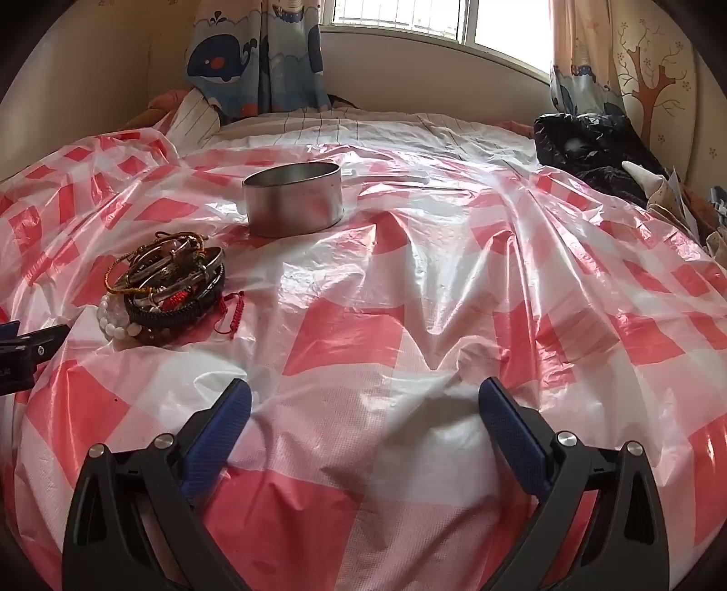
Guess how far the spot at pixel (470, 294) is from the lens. 15.8 cm.
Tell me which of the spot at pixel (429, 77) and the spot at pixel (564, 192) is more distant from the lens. The spot at pixel (429, 77).
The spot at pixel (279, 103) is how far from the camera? 76.4 cm.
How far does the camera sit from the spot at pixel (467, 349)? 13.0 cm.
